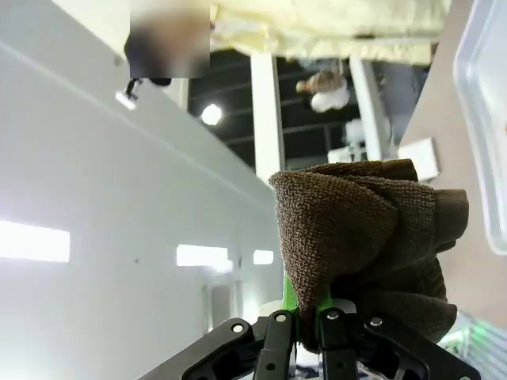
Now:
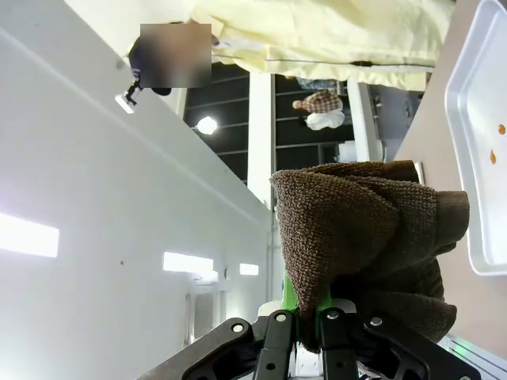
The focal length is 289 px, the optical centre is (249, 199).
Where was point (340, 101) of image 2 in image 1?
[343, 80]
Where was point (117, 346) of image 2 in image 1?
[136, 343]
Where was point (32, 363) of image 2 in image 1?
[52, 369]
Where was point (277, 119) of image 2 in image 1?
[282, 101]
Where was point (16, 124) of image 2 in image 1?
[16, 131]
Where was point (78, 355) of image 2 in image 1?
[98, 356]
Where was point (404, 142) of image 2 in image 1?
[412, 117]
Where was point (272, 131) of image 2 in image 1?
[278, 115]
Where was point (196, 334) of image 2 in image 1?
[214, 325]
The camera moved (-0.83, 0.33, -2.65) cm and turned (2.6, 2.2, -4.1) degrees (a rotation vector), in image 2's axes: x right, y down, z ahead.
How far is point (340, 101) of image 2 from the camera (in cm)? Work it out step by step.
Same point in image 1: (343, 80)
Lens distortion: too large to triangulate
Depth by eye ~ 532.3 cm
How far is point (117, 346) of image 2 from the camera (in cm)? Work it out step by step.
Same point in image 1: (136, 343)
Lens distortion: too large to triangulate
Depth by eye ~ 184.1 cm
